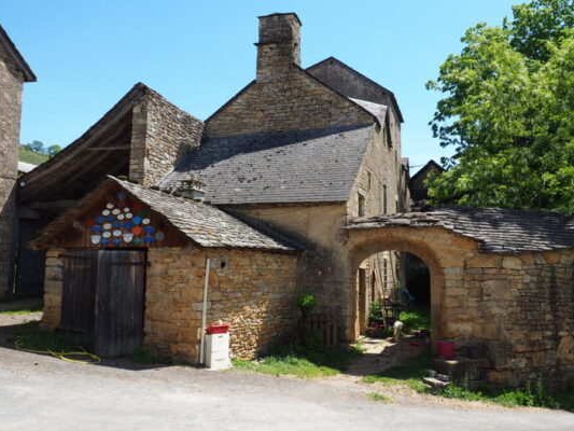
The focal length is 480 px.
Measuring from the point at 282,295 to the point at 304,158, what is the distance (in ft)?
14.7

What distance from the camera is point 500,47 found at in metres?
15.0

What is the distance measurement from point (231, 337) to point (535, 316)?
20.6 ft

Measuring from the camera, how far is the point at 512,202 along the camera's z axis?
44.5ft

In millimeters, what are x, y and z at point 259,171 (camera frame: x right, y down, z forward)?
(-821, -1286, 14131)

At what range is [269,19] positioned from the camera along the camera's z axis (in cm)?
1697

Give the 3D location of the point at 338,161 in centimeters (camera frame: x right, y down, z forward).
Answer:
(147, -154, 1348)

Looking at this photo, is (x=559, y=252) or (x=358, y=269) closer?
(x=559, y=252)

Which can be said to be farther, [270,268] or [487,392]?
[270,268]

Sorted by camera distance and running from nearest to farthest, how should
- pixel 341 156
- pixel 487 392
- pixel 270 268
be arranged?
1. pixel 487 392
2. pixel 270 268
3. pixel 341 156

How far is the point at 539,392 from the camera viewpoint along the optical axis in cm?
915

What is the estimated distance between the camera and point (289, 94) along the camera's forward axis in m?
16.5

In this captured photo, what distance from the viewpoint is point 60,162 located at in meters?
14.7

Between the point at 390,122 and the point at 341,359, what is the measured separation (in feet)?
42.2

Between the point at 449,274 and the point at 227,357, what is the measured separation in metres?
4.96

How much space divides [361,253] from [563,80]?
7581 mm

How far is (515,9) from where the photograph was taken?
18400 mm

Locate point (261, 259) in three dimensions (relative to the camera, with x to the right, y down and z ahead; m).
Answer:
(-0.58, 0.98, 10.76)

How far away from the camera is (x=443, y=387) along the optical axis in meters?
8.69

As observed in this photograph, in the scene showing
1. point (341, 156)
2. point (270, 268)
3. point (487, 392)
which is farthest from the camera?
point (341, 156)

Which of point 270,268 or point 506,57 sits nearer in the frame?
point 270,268

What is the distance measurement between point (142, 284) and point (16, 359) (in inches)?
95.8

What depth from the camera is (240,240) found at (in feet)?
33.0
